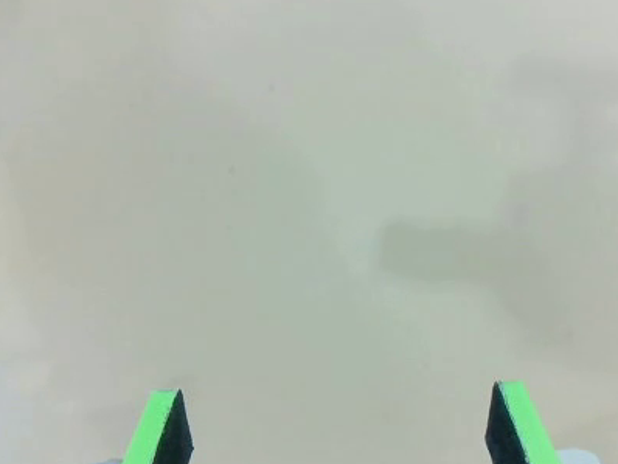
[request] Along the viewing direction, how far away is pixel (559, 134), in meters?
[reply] It's roughly 0.321 meters from the lens.
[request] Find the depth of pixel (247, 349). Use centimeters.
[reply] About 38.4 centimeters.
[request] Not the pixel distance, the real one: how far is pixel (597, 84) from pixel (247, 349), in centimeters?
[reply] approx 29.2 centimeters
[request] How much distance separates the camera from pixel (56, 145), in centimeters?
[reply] Somewhere near 40.9 centimeters.
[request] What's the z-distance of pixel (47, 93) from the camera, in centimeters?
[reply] It's roughly 40.7 centimeters from the lens.
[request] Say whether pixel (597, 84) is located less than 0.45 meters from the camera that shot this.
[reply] Yes.
